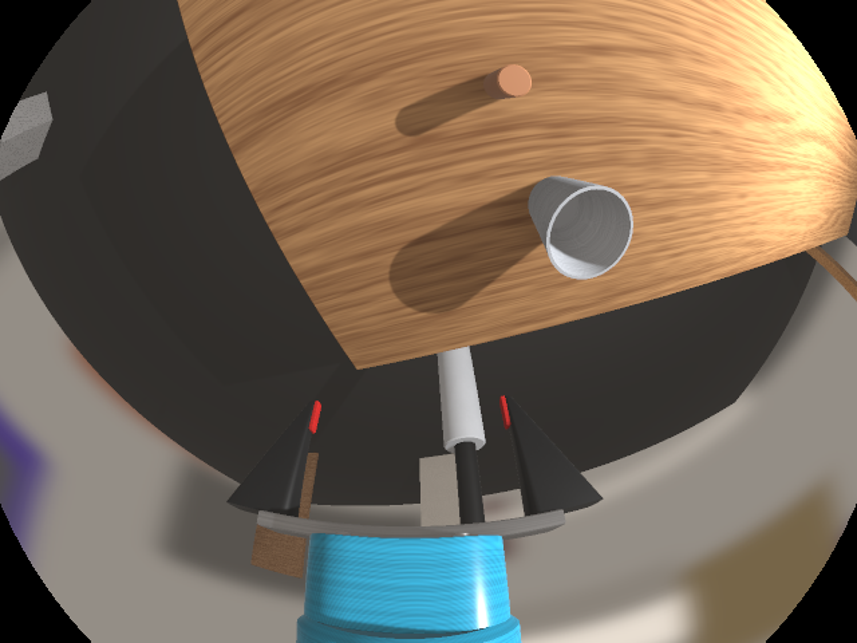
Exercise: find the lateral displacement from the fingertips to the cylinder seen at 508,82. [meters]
0.073 meters to the right
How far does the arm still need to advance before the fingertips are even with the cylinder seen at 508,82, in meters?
0.162 meters
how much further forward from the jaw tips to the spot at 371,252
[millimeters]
211 millimeters
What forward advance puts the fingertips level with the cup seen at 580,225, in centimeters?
19.2 centimeters
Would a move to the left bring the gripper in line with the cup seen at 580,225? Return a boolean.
false
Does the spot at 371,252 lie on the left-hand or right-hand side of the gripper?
left
